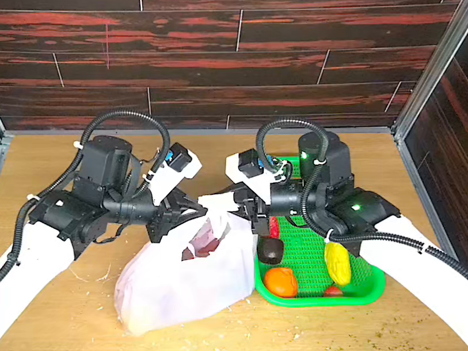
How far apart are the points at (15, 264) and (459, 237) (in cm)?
100.4
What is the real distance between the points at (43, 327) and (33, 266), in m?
0.46
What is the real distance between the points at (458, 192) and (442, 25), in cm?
39.8
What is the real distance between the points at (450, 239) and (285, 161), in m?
0.71
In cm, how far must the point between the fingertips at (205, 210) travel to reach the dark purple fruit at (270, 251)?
29.4
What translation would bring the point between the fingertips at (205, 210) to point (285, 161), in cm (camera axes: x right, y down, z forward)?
10.8, -8.0, -9.9
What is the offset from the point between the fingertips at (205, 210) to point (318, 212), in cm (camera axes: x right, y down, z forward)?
15.2, -0.7, -10.7
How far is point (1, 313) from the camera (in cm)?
45.3
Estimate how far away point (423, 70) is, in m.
1.08
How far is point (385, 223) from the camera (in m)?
0.54
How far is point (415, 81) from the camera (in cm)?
112.5
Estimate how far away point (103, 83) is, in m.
1.10
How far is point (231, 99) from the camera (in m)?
1.15
